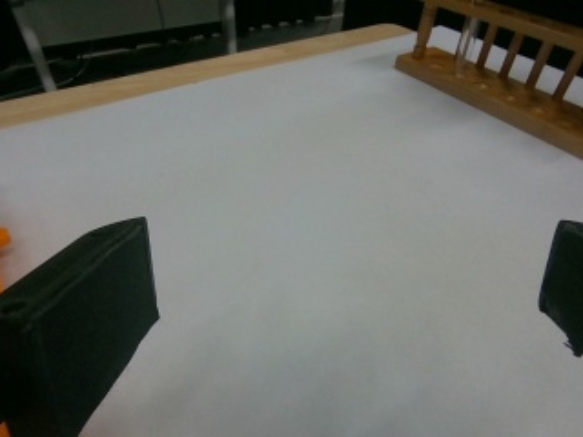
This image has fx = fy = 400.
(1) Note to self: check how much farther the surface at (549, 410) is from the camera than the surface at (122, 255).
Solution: 9.5 cm.
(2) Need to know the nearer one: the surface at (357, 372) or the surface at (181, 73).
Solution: The surface at (357, 372).
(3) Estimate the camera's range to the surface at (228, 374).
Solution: 18.5 cm.
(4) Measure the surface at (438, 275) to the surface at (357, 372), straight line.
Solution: 8.1 cm.
